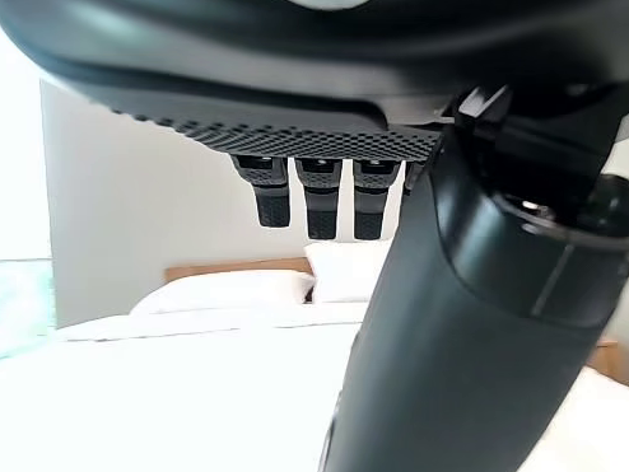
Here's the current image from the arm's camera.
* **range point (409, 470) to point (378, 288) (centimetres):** 3.7
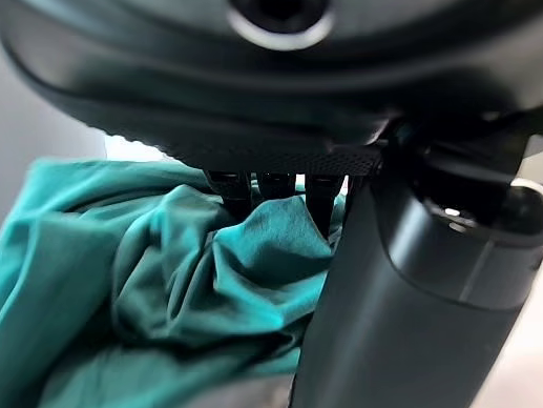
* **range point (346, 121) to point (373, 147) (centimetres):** 1.5
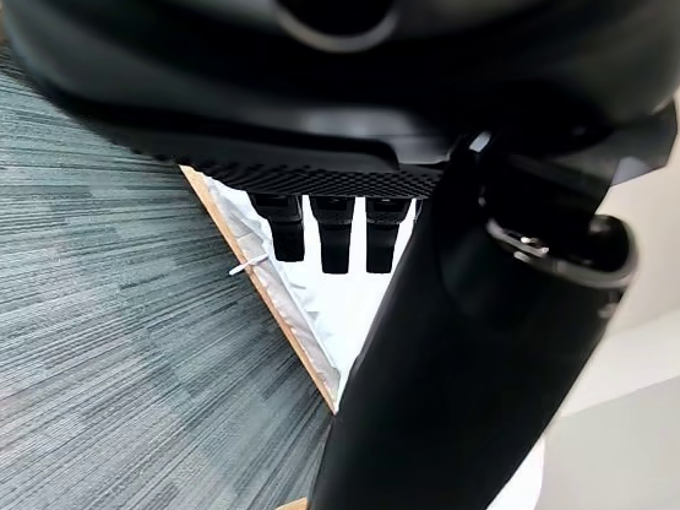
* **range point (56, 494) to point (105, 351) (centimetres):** 23.0
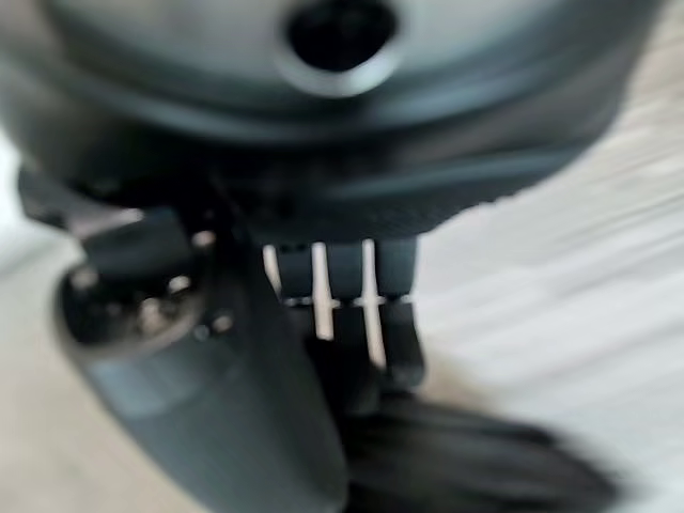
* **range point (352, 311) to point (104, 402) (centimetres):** 11.8
